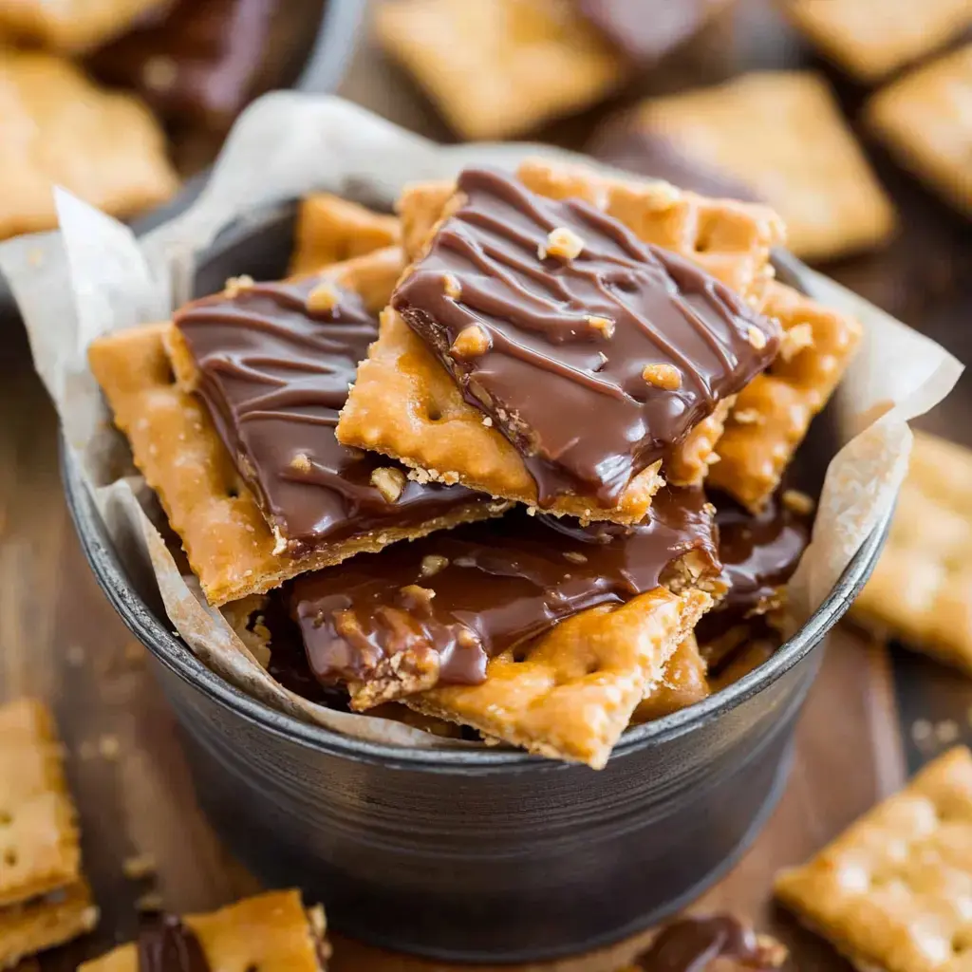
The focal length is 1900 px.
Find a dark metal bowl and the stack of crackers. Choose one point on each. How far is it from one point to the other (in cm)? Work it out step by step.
Dark metal bowl: pixel (471, 807), depth ≈ 28.7 cm
Stack of crackers: pixel (492, 452), depth ≈ 27.5 cm
Gap across the image ≈ 5.3 cm
Depth gap = 28.7 - 27.5 = 1.2 cm
Total distance = √(gap across the image² + depth gap²) = √(5.3² + 1.2²) = 5.4 cm
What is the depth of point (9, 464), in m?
0.406
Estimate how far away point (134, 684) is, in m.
0.373
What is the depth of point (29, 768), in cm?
34.3
